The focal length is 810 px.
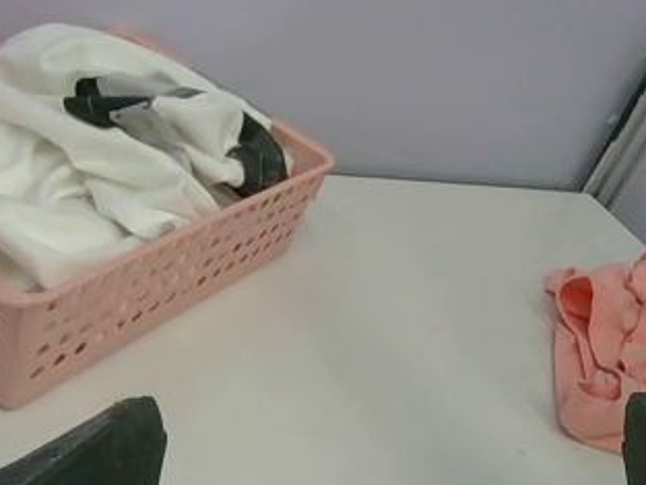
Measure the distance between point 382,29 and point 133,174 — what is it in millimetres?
330

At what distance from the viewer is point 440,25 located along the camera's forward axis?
30.23 inches

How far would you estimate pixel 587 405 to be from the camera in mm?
536

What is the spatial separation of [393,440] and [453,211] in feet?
1.118

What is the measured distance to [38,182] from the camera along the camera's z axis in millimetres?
492

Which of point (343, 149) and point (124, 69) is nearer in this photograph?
point (124, 69)

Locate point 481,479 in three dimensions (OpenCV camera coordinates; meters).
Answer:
(0.099, 0.148, 0.486)

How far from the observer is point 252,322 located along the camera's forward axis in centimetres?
54.1

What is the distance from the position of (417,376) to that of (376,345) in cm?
3.7

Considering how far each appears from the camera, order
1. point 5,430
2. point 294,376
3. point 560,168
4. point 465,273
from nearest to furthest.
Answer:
point 5,430 < point 294,376 < point 465,273 < point 560,168

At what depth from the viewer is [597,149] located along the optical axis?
3.212 feet

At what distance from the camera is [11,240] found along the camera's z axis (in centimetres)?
42.8

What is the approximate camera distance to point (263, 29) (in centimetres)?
69.5

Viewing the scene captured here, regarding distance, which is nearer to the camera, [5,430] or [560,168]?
[5,430]

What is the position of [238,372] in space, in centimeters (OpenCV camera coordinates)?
(-5.1, 8.0, 49.7)

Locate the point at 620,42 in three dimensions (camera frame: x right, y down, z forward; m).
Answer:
(0.329, -0.222, 0.881)

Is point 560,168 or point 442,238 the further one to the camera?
point 560,168

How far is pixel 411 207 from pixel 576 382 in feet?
0.879

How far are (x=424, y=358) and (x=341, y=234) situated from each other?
14.9 centimetres

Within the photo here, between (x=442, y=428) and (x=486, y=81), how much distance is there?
0.439m

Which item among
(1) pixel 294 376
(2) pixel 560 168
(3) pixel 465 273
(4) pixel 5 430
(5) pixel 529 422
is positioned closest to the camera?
(4) pixel 5 430

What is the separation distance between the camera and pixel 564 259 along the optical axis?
784 mm

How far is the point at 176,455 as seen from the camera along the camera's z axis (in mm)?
429
